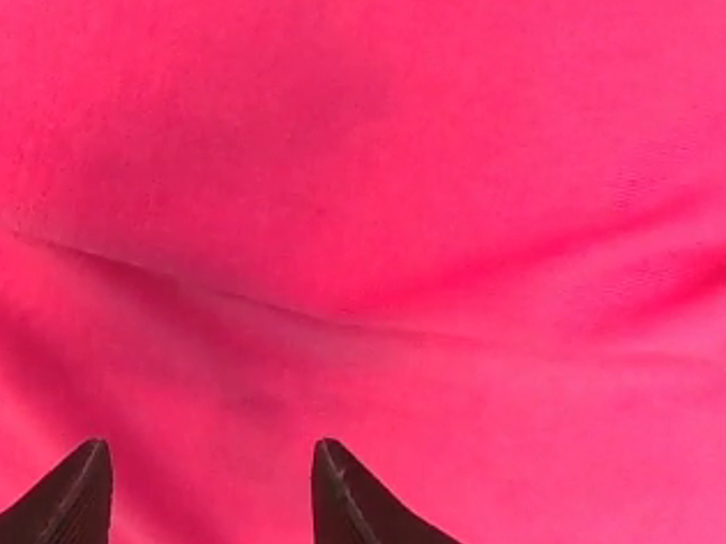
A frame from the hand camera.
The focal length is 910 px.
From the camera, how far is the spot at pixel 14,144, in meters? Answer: 0.145 m.
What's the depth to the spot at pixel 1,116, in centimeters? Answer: 14.3 cm.
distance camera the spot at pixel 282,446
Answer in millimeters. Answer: 174 mm.
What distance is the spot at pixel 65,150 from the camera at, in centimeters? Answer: 14.6 cm.
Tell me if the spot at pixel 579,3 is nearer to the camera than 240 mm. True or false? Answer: True.
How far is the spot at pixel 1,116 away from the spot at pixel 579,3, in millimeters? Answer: 90 mm.
